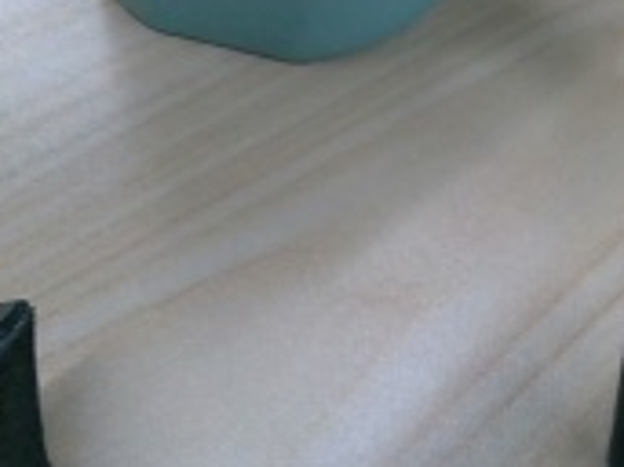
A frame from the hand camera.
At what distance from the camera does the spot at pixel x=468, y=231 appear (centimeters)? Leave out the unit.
12.6
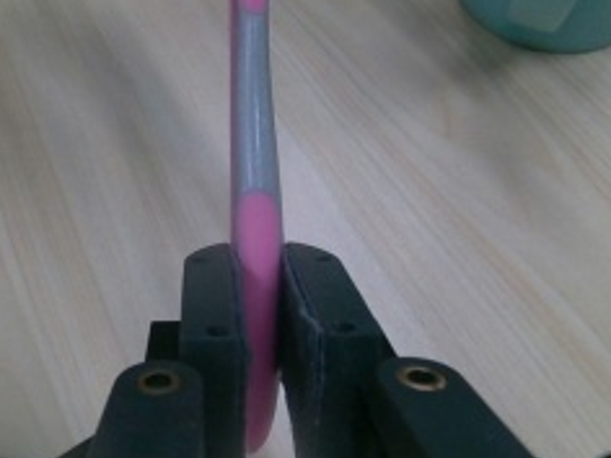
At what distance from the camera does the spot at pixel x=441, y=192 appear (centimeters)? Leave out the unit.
19.6
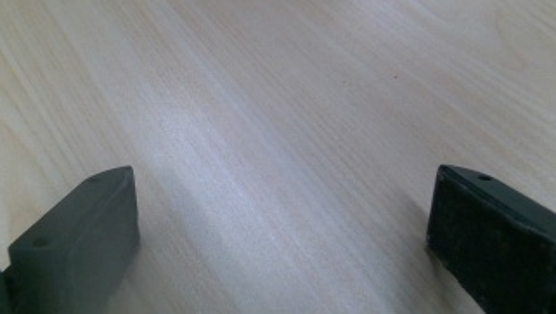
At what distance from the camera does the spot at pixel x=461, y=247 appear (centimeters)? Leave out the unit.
8.1
